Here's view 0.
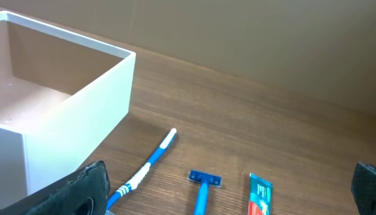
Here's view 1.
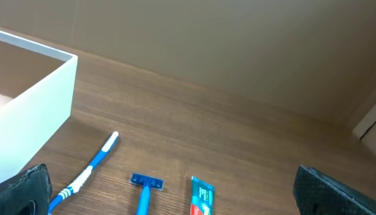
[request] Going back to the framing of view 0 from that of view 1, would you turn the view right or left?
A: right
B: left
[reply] B: left
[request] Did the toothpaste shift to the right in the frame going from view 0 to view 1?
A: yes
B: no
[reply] B: no
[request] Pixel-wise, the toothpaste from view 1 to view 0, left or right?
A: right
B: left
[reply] A: right
